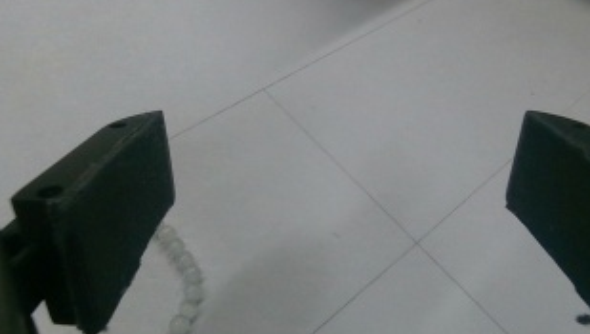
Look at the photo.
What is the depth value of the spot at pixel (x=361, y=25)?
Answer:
Approximately 0.210 m
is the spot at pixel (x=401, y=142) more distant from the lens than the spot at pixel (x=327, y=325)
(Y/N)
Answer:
Y
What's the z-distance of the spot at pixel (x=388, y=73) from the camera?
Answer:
Approximately 0.192 m
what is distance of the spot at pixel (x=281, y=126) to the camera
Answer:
Approximately 0.173 m
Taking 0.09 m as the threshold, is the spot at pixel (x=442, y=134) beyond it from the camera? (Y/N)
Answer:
Y
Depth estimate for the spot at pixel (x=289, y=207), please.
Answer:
Approximately 0.152 m
